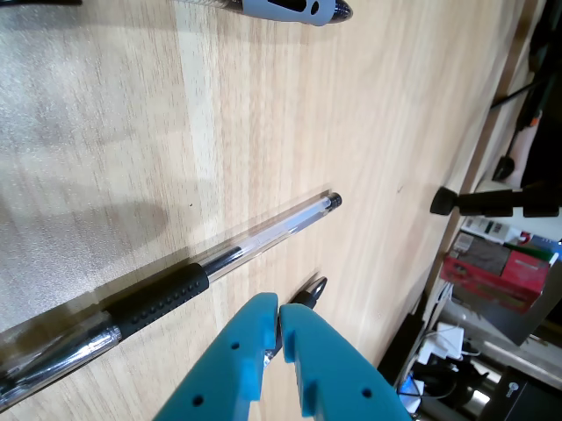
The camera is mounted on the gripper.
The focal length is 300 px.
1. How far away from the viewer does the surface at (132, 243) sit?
12.1 cm
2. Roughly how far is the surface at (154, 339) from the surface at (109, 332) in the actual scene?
3.6 cm
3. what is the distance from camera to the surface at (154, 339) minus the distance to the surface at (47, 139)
5.8 cm
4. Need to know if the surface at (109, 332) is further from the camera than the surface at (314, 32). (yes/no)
No
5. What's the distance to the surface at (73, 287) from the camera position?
11.0 cm
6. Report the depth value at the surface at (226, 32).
12.0 cm
